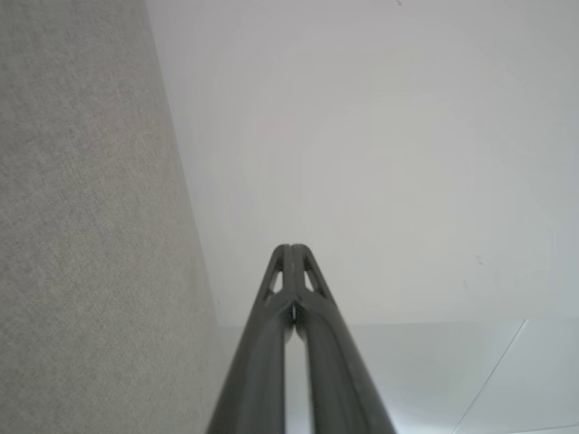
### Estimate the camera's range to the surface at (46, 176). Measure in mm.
172

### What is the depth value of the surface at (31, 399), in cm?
16.2

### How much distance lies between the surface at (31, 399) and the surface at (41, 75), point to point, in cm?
18.5

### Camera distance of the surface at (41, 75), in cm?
16.8

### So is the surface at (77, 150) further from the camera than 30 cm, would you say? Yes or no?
No.

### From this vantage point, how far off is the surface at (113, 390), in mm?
232

